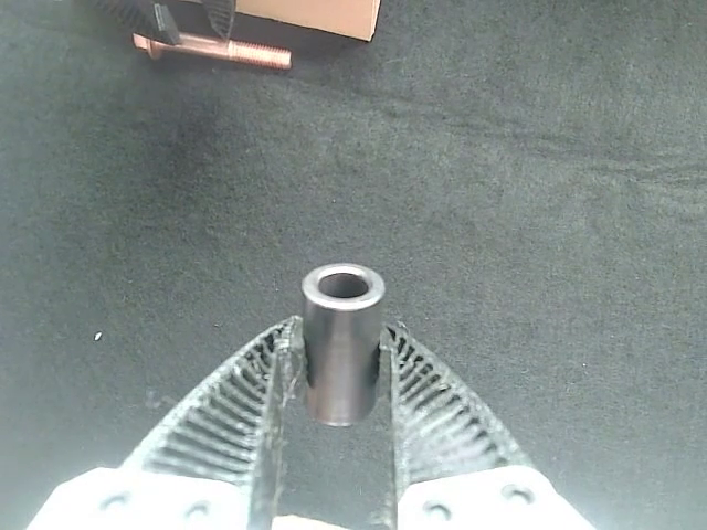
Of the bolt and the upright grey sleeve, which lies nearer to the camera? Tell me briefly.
Going with the upright grey sleeve.

